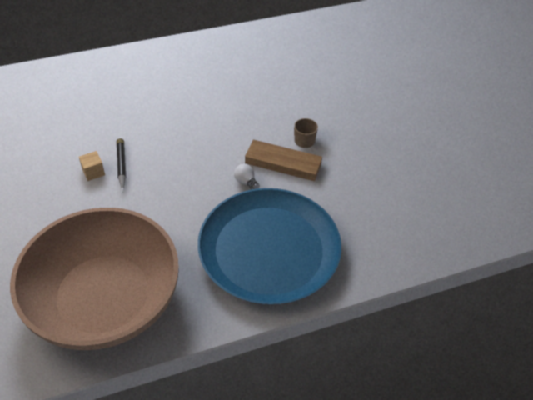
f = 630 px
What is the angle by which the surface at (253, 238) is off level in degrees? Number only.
0
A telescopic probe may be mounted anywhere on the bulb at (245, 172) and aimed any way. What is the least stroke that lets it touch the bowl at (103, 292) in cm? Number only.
13.4
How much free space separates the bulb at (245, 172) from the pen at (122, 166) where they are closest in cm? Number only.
13.4
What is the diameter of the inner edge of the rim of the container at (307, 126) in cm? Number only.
2.8
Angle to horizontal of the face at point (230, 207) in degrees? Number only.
37
